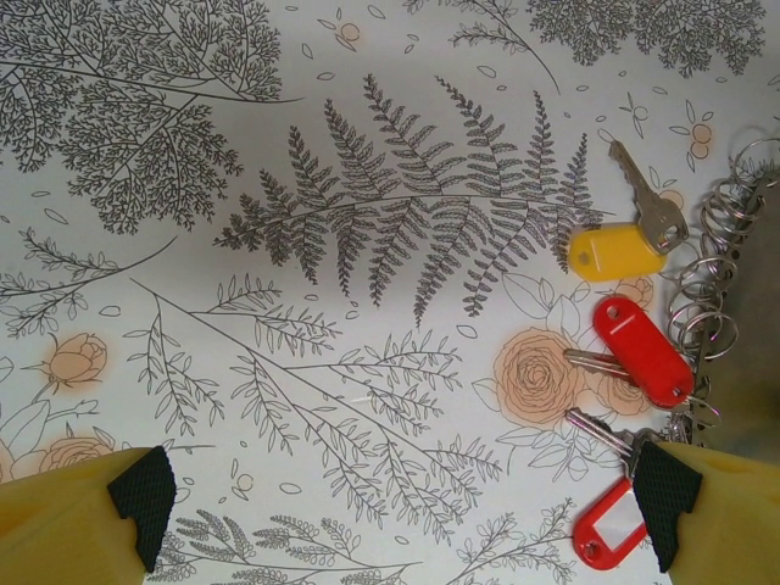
Operator: Would it be wrong to say the yellow-headed key near [616, 252] is in the right half of the picture?
A) yes
B) no
Robot: B
Operator: Splitting the image down the middle and listing items per half, on which half's list, left or right, does the yellow-headed key near [616, 252] appear?
A) left
B) right
Robot: B
